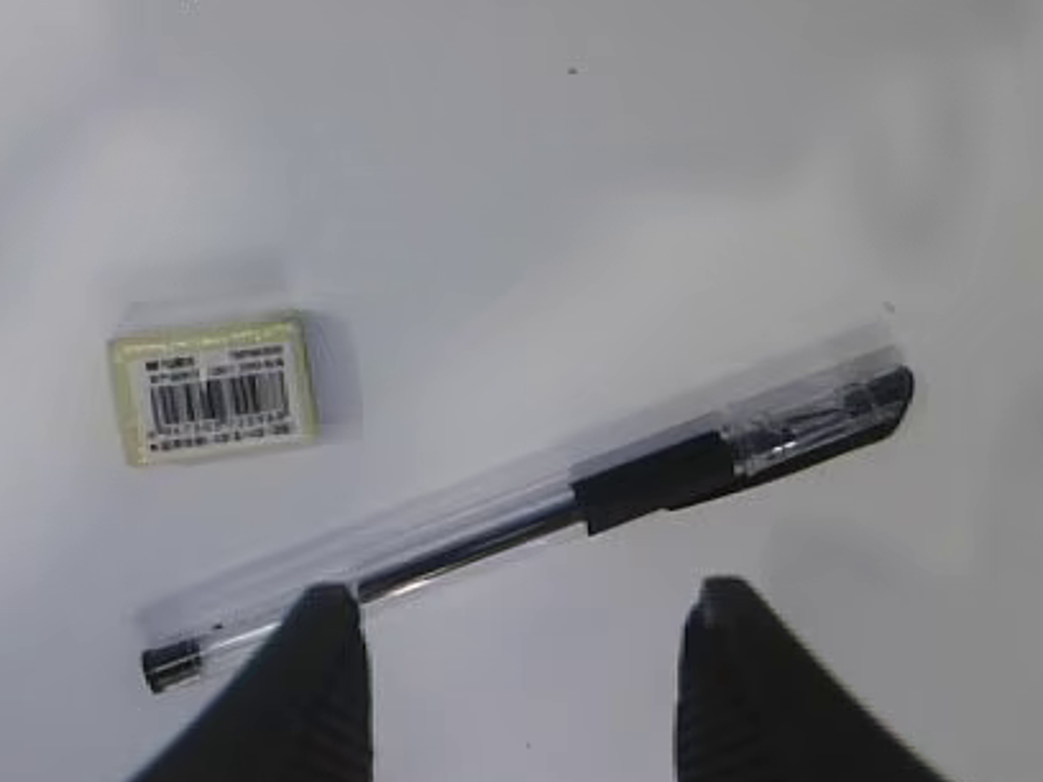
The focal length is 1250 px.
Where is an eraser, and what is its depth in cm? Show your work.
Pixel: (213, 384)
Edge pixels: (117, 403), (309, 374)
Span in the image = sqrt((309 - 117)^2 + (403 - 374)^2) = 194 px
Actual span ≈ 3.2 cm
Distance = focal length * actual span / span in the image = 1250 * 3.2 / 194 = 20.6 cm
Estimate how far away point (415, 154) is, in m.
0.224
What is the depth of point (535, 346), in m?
0.232
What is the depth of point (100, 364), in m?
0.221
